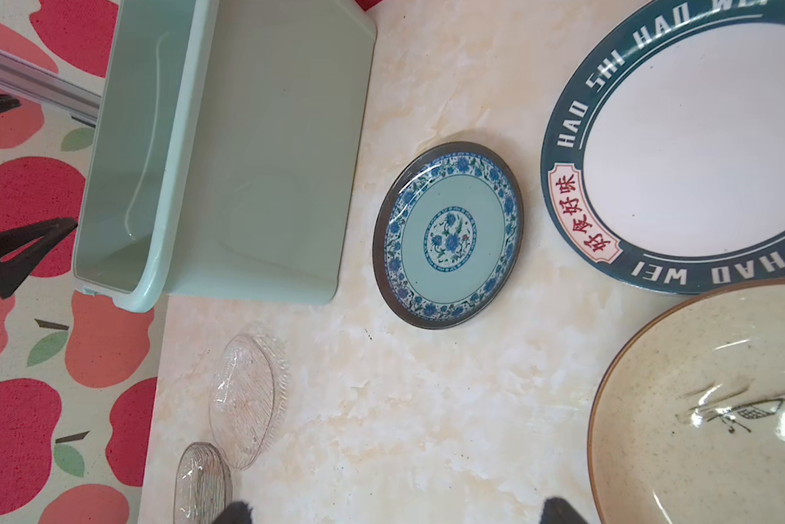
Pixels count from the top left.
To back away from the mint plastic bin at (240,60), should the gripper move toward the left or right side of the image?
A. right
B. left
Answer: A.
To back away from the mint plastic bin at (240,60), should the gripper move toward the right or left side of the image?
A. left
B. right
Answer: B.
